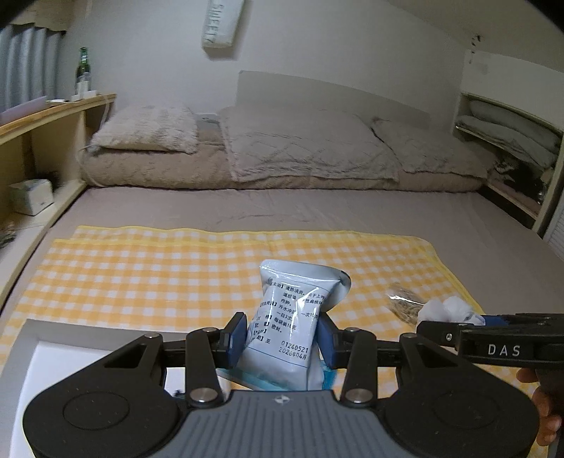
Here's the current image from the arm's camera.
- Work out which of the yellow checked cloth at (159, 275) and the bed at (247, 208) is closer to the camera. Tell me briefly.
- The yellow checked cloth is closest.
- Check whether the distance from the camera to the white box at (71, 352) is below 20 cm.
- no
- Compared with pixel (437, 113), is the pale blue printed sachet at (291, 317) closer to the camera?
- yes
